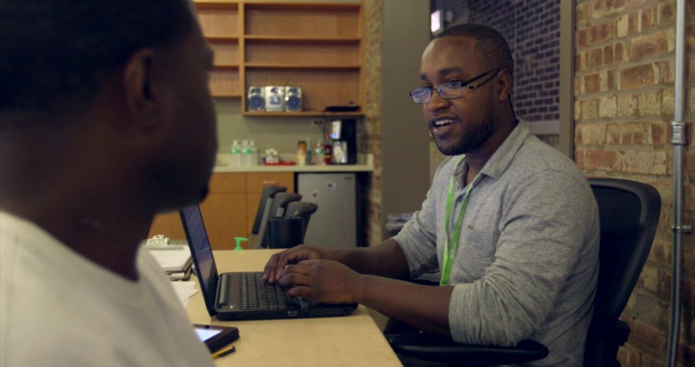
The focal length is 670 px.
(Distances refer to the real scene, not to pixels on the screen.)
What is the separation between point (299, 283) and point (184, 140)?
3.07 ft

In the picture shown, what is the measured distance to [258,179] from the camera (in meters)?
5.82

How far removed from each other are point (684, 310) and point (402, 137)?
12.0ft

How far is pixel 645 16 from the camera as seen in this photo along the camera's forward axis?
1.86 meters

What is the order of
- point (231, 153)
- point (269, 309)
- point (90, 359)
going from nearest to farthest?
point (90, 359) < point (269, 309) < point (231, 153)

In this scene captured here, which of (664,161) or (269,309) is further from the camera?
(664,161)

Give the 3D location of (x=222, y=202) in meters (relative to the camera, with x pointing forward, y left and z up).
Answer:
(5.79, 1.08, -0.17)

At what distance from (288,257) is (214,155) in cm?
113

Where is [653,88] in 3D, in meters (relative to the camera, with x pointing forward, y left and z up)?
(1.82, -0.83, 0.26)

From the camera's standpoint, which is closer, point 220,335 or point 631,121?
point 220,335

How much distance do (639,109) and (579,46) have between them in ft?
1.25

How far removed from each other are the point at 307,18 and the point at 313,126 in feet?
3.48

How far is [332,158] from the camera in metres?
6.40

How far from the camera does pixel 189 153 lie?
0.52 m

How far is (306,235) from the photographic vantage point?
586 cm

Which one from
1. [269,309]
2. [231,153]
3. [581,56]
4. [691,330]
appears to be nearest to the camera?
[269,309]

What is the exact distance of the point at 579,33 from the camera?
218 centimetres

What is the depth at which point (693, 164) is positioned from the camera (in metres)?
1.69

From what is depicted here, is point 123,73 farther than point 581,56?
No

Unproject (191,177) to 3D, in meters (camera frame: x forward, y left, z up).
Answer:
(0.53, 0.12, 0.01)

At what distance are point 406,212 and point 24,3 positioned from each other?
4.97m

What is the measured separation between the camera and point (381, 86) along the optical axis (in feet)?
17.4

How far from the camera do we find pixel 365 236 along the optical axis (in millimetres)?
6371
